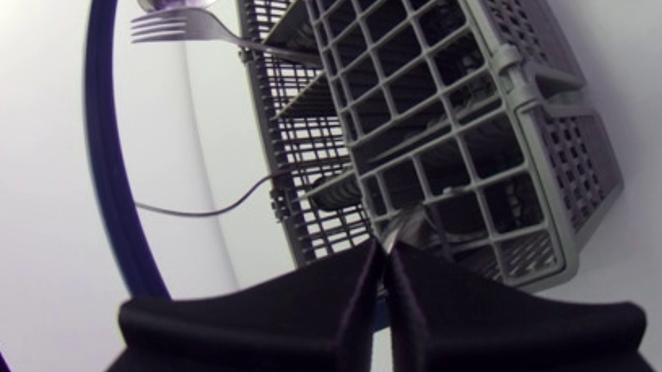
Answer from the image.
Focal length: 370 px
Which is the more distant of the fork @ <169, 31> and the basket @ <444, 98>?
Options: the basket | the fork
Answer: the fork
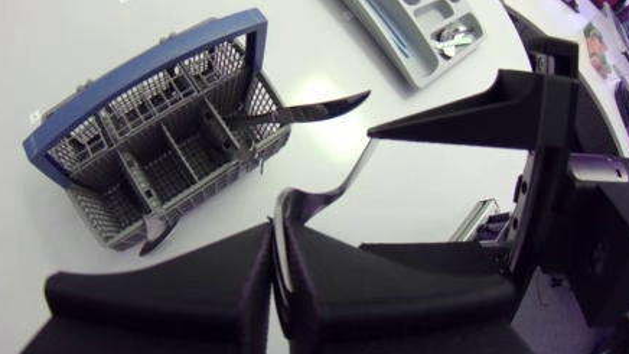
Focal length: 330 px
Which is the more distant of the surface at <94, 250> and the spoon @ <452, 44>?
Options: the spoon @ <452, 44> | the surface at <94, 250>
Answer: the spoon @ <452, 44>
